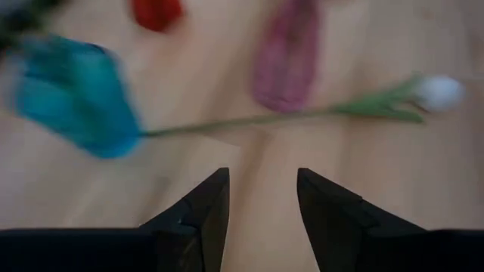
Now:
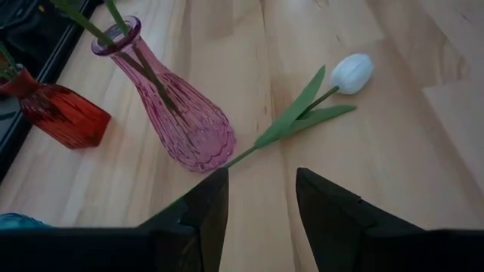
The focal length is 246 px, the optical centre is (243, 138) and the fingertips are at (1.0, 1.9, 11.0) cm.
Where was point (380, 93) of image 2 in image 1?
[451, 121]
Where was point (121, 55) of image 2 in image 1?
out of view
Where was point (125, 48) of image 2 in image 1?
out of view
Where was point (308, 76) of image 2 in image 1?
[396, 75]
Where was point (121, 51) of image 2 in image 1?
out of view
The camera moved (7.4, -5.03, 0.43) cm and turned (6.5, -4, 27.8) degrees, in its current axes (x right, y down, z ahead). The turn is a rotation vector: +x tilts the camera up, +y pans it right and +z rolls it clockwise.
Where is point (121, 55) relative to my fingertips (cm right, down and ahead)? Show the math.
Match in image 1: out of view, so can't triangulate
Depth by eye ~ 15.9 cm
Right of the camera = (x - centre x) * depth / focal length = (121 - 243) * 15.9 / 246 = -7.9 cm
Down from the camera = (y - centre y) * depth / focal length = (55 - 138) * 15.9 / 246 = -5.4 cm
From the fingertips = (right, down, depth) - fingertips = (-7.9, -5.4, 15.9) - (1.0, 1.9, 11.0) = (-8.9, -7.3, 4.9) cm
Between the fingers? no
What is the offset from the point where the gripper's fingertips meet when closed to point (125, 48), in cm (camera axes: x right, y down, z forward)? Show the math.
Match in image 1: out of view, so can't triangulate
Depth by eye ~ 15.8 cm
Right of the camera = (x - centre x) * depth / focal length = (125 - 243) * 15.8 / 246 = -7.6 cm
Down from the camera = (y - centre y) * depth / focal length = (48 - 138) * 15.8 / 246 = -5.8 cm
From the fingertips = (right, down, depth) - fingertips = (-7.6, -5.8, 15.8) - (1.0, 1.9, 11.0) = (-8.6, -7.7, 4.8) cm
Between the fingers? no
